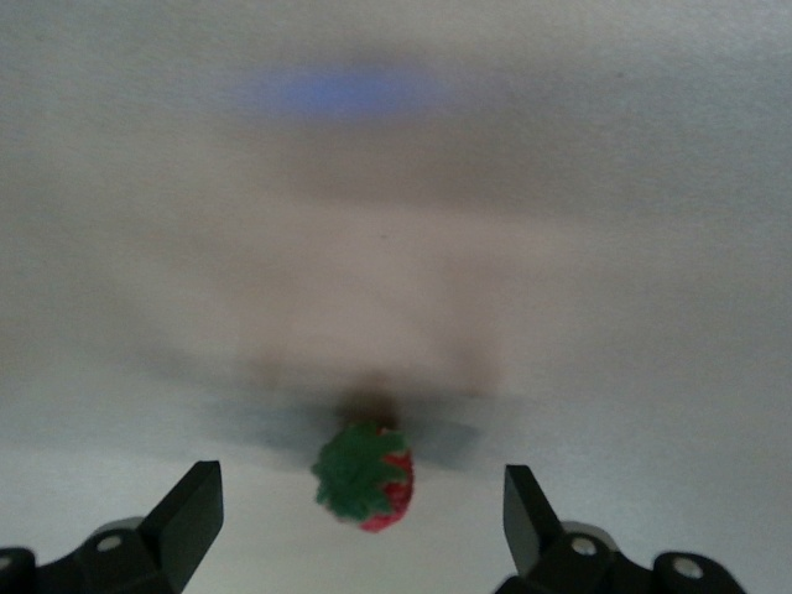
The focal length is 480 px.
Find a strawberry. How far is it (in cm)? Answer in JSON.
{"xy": [364, 467], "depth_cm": 14.5}
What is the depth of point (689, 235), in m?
0.12
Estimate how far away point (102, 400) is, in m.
0.16
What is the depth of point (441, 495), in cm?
17.9
